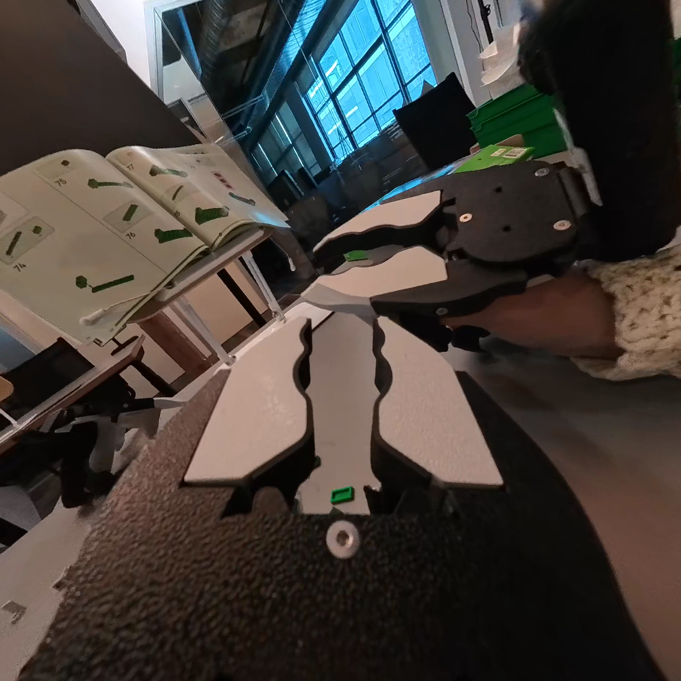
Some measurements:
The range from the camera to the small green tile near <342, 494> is 189mm.
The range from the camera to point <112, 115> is 399mm.
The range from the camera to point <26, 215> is 296mm.
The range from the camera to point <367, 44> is 4160mm.
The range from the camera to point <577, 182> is 132mm.
